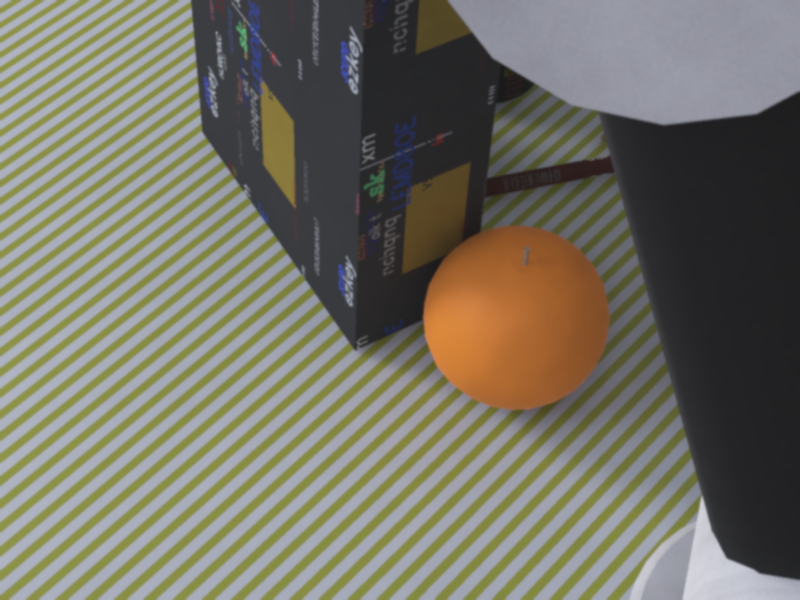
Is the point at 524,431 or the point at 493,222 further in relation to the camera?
the point at 493,222

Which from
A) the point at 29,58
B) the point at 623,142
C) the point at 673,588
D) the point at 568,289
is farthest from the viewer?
the point at 29,58

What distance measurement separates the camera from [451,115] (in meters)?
0.643

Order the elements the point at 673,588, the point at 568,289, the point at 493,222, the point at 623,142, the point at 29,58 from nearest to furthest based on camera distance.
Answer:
the point at 623,142, the point at 673,588, the point at 568,289, the point at 493,222, the point at 29,58

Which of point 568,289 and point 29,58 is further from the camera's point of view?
point 29,58

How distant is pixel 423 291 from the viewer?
72.8cm

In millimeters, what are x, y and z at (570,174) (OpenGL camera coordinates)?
(85, 62, -797)

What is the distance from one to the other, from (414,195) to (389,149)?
37 mm

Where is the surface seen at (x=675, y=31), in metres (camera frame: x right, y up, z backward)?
(0.057, 0.056, -0.334)

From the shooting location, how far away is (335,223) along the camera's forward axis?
688 mm

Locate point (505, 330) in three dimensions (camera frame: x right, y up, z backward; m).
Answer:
(0.044, -0.013, -0.664)

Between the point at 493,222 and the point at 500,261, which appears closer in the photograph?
the point at 500,261

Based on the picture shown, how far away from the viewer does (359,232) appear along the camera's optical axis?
667mm

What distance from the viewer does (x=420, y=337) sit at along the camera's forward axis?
2.430 feet

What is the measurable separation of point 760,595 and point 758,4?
0.250 meters

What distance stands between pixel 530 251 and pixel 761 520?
212 mm

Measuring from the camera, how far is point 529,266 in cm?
67.2

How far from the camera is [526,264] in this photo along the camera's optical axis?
67.2cm

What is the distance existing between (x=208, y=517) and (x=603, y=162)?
272 mm

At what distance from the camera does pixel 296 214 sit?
730 mm

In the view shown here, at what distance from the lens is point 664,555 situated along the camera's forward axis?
0.636 metres

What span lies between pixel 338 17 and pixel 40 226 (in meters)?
0.244

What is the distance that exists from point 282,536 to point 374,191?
5.93 inches
